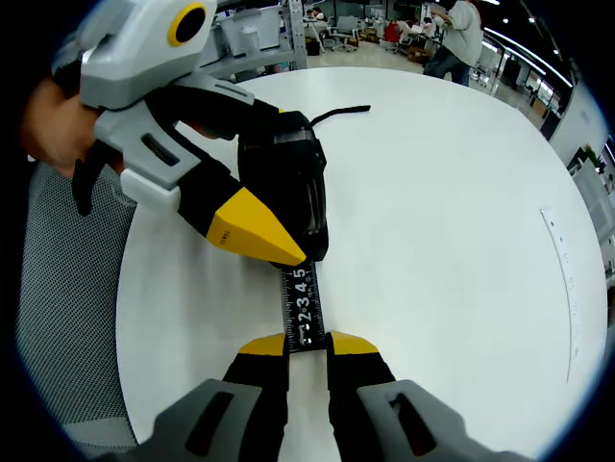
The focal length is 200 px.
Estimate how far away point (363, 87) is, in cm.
28.2
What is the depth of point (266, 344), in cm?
8.8
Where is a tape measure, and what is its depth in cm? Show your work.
Position in the image: (304, 324)
Opposite edges: (282, 309), (320, 304)
Size in pixels = sqrt((320 - 282)**2 + (309 - 304)**2) = 38 px
True size ~ 2.3 cm
Depth = focal length * true size / size in pixels = 200 * 2.3 / 38 = 12.1 cm
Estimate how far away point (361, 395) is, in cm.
5.2
